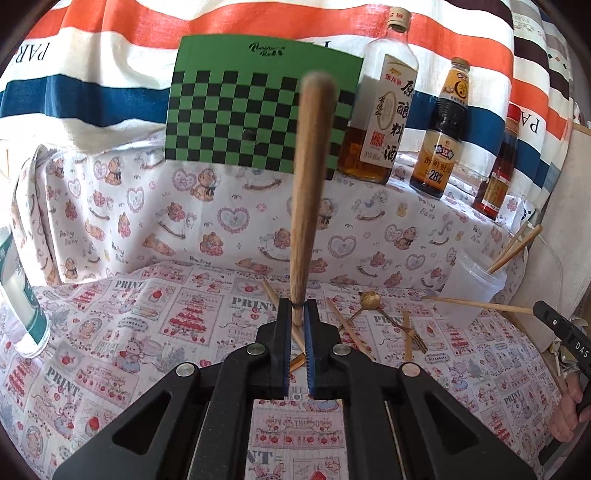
Prompt: Camera distance of pixel x=210, y=117?
(A) 6.9 in
(B) 14.1 in
(C) 3.4 in
Response: A

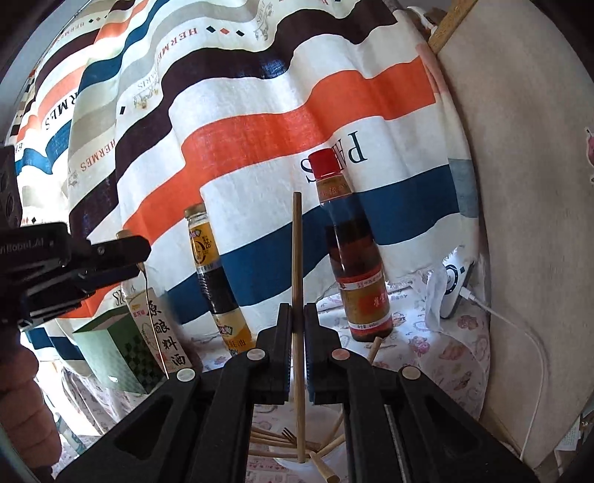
Prompt: Camera distance of pixel x=183, y=165?
(A) 7.5 in
(B) 11.3 in
Response: B

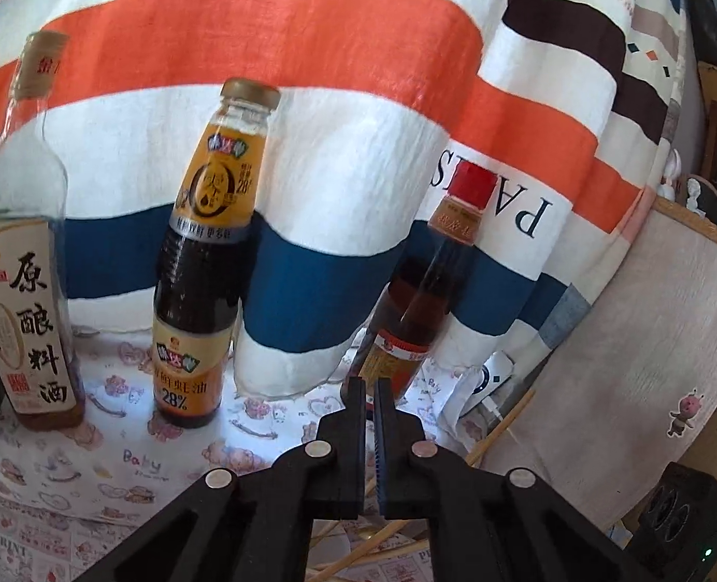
Prompt: Camera distance of pixel x=365, y=263?
(A) 6.7 in
(B) 26.6 in
(C) 13.4 in
Response: A

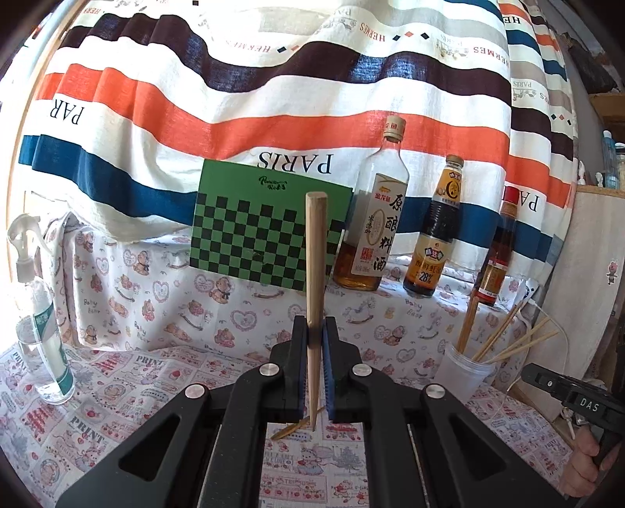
Prompt: Camera distance of pixel x=229, y=412?
(A) 3.2 in
(B) 2.1 in
(C) 4.9 in
(D) 1.4 in
Response: B

